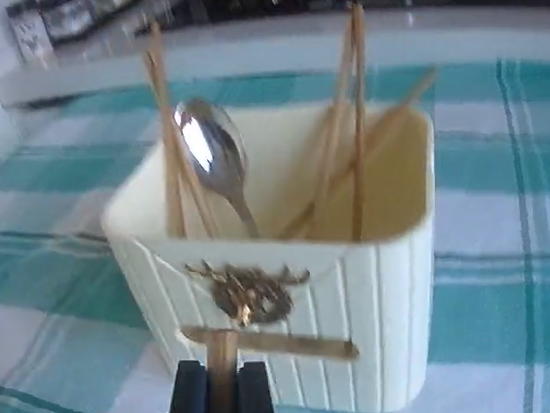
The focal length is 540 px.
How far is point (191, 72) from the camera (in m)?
0.708
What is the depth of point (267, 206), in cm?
33.6
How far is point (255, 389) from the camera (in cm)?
11.3
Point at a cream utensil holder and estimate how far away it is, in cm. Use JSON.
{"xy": [368, 293], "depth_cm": 21.3}
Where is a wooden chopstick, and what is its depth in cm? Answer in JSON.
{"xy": [388, 124], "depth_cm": 28.6}
